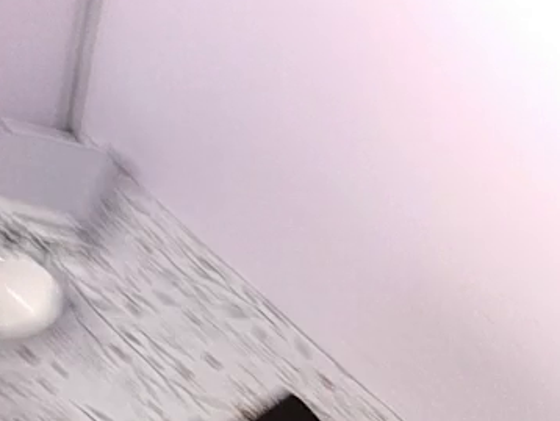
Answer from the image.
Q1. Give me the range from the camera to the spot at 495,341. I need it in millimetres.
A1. 535 millimetres

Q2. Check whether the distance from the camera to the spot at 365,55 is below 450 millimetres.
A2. No

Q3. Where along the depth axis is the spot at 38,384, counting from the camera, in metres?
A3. 0.493 metres

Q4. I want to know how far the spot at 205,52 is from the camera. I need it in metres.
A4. 0.717 metres

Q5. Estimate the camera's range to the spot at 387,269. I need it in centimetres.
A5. 60.9 centimetres

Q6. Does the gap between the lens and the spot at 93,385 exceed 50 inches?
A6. No

